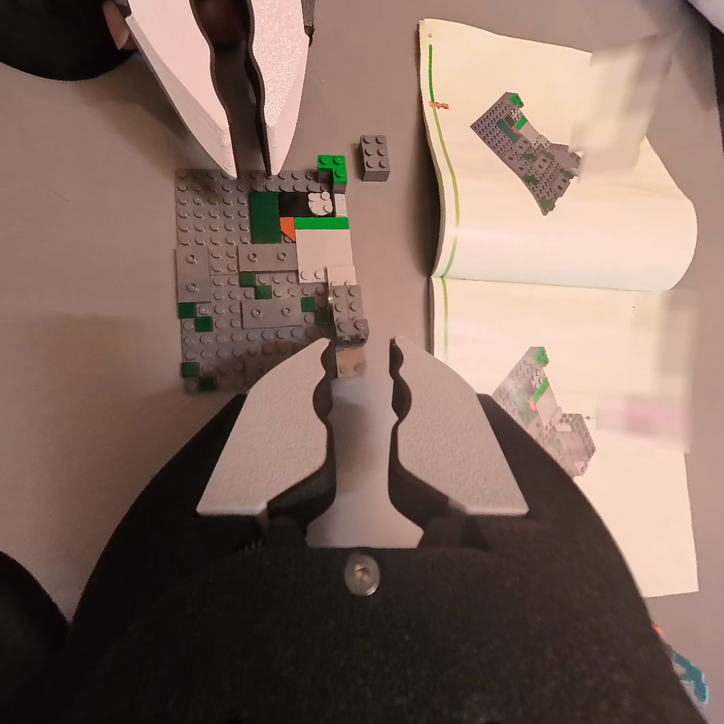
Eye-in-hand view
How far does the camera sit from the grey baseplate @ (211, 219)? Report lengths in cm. 17.4
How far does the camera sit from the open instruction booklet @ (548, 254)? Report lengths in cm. 18.7
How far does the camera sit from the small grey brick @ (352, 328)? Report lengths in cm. 14.8
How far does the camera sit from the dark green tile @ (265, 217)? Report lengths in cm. 17.6
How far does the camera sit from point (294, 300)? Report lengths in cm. 17.2
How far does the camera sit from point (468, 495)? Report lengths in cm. 6.6
